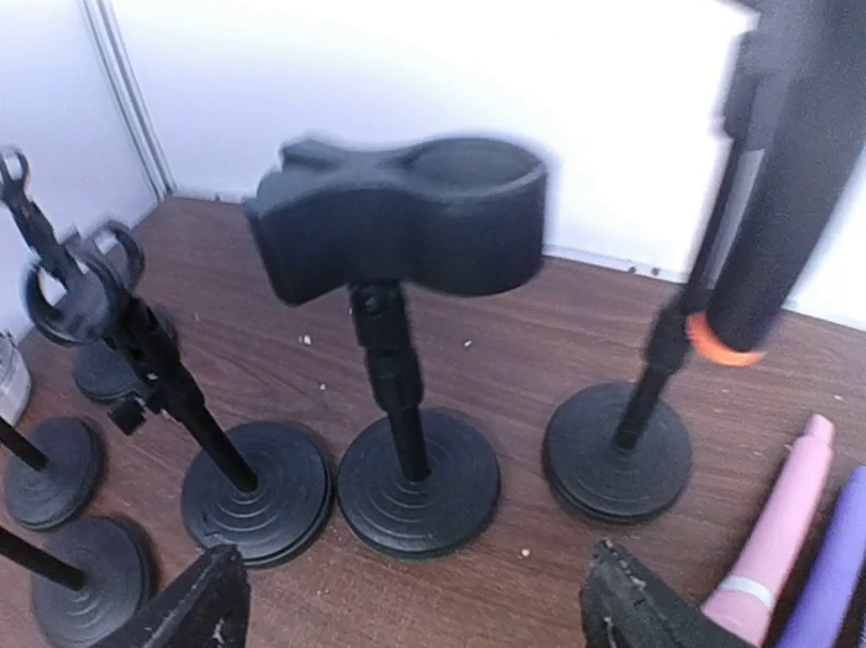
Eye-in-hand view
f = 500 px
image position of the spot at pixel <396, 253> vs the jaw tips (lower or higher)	higher
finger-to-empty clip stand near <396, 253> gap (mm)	98
